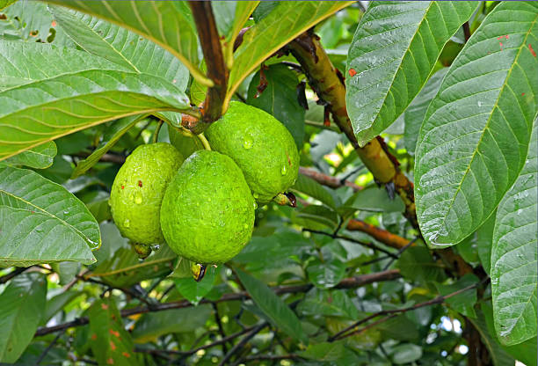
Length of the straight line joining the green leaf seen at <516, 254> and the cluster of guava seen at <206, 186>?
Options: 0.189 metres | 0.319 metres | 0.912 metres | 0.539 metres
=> 0.189 metres
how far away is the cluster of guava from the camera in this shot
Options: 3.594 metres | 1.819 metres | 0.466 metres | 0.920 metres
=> 0.466 metres
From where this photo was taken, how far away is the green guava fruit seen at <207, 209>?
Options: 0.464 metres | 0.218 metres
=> 0.464 metres
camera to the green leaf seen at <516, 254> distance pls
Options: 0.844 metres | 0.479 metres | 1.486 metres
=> 0.479 metres
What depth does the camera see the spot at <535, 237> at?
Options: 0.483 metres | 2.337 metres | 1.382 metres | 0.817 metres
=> 0.483 metres
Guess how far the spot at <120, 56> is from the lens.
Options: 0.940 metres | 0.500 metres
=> 0.500 metres
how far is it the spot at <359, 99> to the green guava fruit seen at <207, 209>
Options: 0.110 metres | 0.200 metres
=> 0.110 metres
